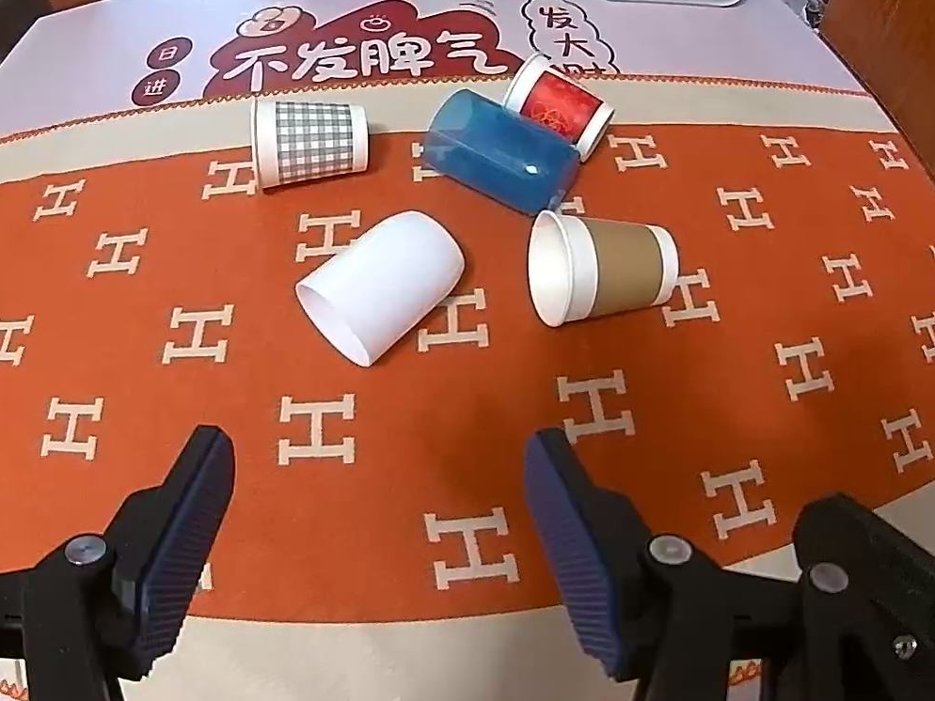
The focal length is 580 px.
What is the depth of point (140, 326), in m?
0.402
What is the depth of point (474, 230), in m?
0.432
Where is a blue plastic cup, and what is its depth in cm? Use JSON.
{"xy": [502, 150], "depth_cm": 41.0}
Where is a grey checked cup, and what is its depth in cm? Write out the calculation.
Location: (309, 143)
Endpoints: (251, 145), (368, 142)
Apparent size = sqrt((368 - 251)^2 + (145 - 142)^2) = 117 px
Physical size: about 8.9 cm
Distance = focal length * physical size / apparent size = 580 * 8.9 / 117 = 44.1 cm
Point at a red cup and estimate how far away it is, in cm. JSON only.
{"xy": [559, 104], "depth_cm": 42.9}
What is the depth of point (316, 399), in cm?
36.4
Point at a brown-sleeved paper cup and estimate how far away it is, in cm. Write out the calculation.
Location: (602, 268)
Endpoints: (602, 219), (602, 316)
Apparent size = 316 - 219 = 97 px
Physical size: about 6.1 cm
Distance = focal length * physical size / apparent size = 580 * 6.1 / 97 = 36.5 cm
